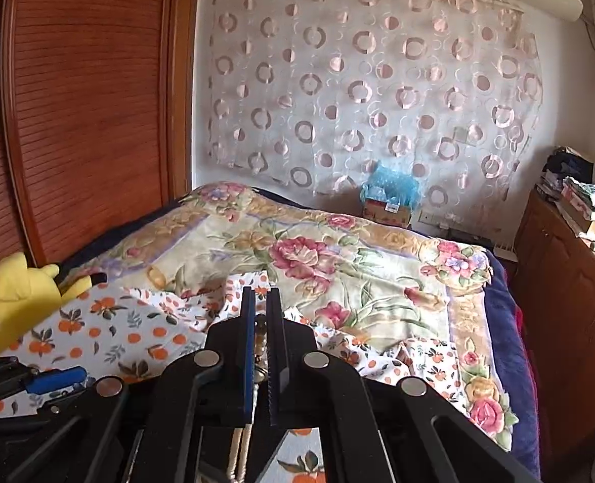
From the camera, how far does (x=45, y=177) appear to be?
71.1 centimetres

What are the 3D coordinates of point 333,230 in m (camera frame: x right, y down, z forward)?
(0.156, -0.046, 1.339)

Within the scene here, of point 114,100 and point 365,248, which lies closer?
point 114,100

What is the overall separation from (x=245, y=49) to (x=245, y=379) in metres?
2.22

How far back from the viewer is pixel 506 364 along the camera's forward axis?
749 mm

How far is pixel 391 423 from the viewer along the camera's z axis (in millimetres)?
68

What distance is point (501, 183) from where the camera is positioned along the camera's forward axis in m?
1.69

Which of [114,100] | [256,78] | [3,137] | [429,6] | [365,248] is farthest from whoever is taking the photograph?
[256,78]

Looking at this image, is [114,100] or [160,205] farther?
[160,205]

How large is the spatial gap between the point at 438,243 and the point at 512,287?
948 mm

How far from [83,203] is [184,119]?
4.660 feet

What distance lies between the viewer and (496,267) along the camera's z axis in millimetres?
1190

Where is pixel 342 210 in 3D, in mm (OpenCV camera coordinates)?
(315, -211, 2163)

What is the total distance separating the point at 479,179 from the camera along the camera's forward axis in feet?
5.69

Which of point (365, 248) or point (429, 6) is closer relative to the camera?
point (365, 248)

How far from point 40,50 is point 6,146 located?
298 mm

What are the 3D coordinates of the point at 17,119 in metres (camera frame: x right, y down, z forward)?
(-0.760, -0.328, 0.546)

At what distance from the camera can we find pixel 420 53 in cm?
153.0

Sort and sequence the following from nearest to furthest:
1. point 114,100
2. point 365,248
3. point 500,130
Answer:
point 114,100 → point 365,248 → point 500,130

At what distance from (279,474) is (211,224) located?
1.07 metres

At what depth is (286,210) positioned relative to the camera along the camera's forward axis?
1455 millimetres

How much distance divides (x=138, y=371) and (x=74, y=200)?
799mm

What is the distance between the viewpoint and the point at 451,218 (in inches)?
74.78
